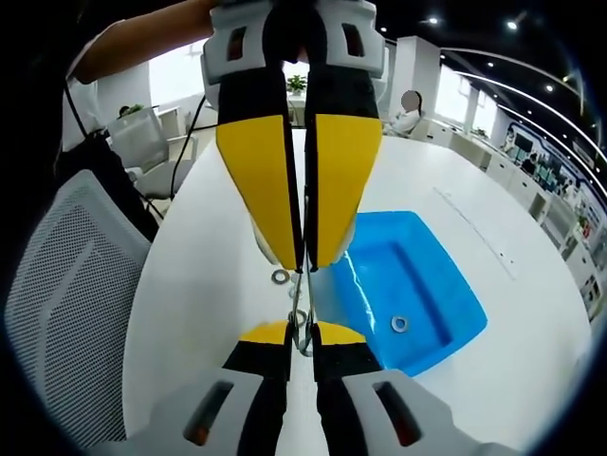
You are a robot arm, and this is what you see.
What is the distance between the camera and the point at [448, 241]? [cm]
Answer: 27.1
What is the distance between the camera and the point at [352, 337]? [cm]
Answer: 8.4
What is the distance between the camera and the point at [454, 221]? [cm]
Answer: 31.5
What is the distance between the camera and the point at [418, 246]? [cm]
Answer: 21.7
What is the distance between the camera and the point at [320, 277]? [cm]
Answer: 21.6
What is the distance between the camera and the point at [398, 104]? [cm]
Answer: 324.3
